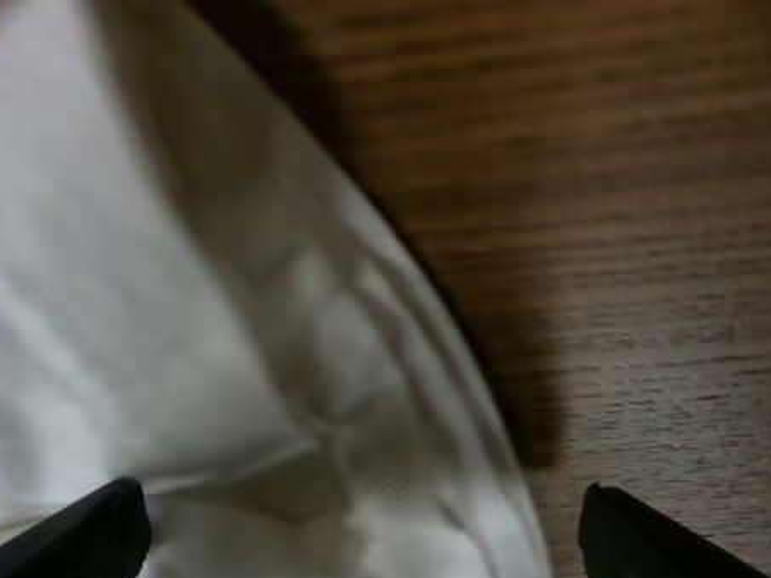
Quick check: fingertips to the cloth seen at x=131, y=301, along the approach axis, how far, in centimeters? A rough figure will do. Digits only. 1
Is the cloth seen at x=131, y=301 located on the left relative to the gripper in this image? yes
